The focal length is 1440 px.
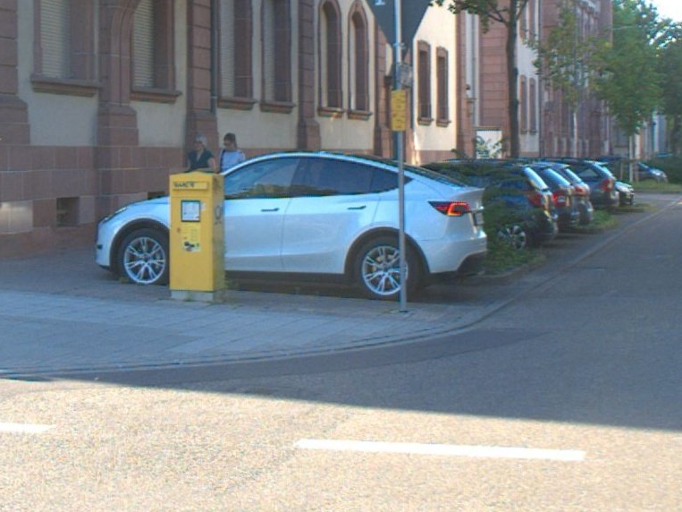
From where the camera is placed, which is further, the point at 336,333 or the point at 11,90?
the point at 11,90

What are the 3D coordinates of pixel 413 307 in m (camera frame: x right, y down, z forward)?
(0.74, 0.50, 15.26)

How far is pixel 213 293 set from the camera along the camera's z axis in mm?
15491

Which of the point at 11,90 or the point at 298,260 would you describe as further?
the point at 11,90

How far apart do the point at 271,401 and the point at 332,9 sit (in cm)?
2797

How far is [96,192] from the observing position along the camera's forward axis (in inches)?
893

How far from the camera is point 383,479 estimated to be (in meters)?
6.98

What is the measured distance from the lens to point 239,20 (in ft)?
97.5

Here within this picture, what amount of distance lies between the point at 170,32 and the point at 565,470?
1955cm

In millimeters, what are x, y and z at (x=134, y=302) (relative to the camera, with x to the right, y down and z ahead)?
(-2123, 453, 14779)

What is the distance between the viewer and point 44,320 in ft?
43.0

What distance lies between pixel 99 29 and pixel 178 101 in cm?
357

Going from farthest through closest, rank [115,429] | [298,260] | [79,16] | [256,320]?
[79,16]
[298,260]
[256,320]
[115,429]

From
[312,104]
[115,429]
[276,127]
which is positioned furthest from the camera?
[312,104]

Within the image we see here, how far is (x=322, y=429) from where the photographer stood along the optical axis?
8349 millimetres

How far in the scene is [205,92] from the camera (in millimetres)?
27088

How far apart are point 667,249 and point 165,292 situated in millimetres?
11509

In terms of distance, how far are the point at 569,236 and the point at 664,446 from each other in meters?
20.3

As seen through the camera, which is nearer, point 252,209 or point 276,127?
point 252,209

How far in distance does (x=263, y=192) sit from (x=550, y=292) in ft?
11.8

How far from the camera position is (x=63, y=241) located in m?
21.5

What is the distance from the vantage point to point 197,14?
26.6 m

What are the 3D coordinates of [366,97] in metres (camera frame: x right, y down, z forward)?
(0.71, -4.11, 39.25)
